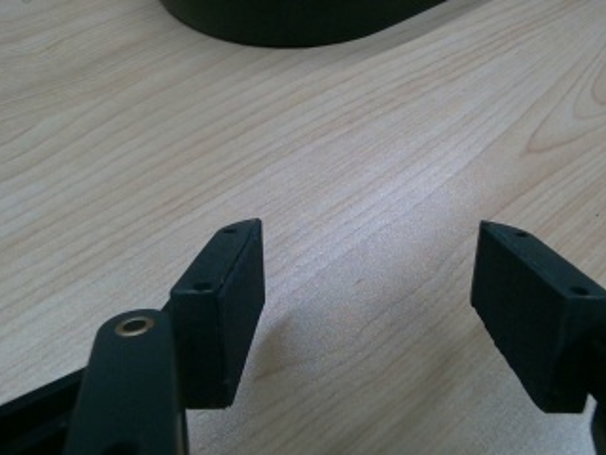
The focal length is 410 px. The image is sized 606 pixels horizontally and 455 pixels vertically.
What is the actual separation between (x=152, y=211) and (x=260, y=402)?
0.07m

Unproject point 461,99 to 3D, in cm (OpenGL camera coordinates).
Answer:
(6.5, 5.3, -16.5)

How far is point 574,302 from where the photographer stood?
0.207 ft

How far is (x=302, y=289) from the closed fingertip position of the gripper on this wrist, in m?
0.02

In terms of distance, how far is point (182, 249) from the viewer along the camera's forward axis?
133 millimetres

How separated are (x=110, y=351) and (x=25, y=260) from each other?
92 millimetres

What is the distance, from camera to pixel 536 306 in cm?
7.1

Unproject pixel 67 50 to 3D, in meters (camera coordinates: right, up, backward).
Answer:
(-0.107, 0.081, -0.193)

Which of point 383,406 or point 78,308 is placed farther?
point 78,308

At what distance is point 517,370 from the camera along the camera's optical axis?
0.254 feet

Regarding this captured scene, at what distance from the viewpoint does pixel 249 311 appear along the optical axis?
0.09 m

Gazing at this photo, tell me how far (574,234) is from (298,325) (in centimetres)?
9.4

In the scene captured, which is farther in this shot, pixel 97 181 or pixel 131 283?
pixel 97 181

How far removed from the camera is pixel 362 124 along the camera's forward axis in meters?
0.16

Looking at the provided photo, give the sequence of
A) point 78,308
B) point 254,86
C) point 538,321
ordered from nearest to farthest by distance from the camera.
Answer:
point 538,321 → point 78,308 → point 254,86

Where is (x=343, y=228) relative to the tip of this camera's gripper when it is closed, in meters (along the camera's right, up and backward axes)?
(-0.004, 0.007, -0.021)

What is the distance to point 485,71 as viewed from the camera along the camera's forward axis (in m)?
0.17

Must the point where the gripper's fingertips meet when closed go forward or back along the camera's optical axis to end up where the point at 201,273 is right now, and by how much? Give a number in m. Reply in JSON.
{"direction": "back", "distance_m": 0.037}

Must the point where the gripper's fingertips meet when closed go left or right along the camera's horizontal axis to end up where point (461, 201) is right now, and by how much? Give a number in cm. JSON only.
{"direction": "right", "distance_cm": 3.7}

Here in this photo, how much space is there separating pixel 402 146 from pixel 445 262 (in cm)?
5.0

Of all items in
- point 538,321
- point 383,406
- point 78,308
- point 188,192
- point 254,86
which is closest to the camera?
point 538,321

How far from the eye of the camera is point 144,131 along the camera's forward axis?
0.16 metres

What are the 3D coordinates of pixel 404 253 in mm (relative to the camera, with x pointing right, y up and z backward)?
(32, -8, -127)

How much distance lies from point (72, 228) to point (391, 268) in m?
0.10

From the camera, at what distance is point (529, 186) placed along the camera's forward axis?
0.14m

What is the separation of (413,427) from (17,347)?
109mm
